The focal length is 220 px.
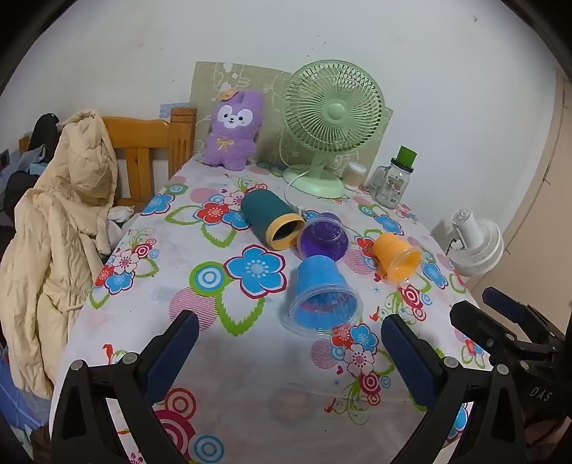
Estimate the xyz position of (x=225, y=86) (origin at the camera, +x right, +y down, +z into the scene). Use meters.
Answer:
(-0.173, -0.449, 0.466)

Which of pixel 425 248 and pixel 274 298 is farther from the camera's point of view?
pixel 425 248

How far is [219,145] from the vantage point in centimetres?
48.7

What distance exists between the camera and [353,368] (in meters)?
0.216

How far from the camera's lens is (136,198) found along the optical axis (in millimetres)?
612

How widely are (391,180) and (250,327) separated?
0.545 m

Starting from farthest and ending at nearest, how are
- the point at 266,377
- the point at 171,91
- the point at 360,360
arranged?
the point at 171,91 > the point at 360,360 > the point at 266,377

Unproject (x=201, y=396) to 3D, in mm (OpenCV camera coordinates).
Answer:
(-81, 136, 159)

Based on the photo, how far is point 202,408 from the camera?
15.0cm

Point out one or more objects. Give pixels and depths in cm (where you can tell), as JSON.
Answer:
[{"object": "blue cup", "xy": [324, 296]}, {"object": "cream coat", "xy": [60, 228]}, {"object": "purple cup", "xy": [324, 237]}, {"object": "dark green cup", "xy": [269, 221], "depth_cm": 31.1}, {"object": "flowery tablecloth", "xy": [250, 357], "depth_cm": 20.3}, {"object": "wooden chair", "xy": [146, 149], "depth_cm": 51.3}]

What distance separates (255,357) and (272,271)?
128 mm

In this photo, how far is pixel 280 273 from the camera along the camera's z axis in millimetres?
303

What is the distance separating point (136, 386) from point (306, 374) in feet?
0.619

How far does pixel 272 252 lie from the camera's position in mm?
333

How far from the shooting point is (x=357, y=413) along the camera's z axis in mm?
173

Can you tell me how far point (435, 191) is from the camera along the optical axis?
0.727 m

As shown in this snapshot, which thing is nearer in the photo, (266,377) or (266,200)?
(266,377)

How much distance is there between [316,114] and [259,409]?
46.9 cm
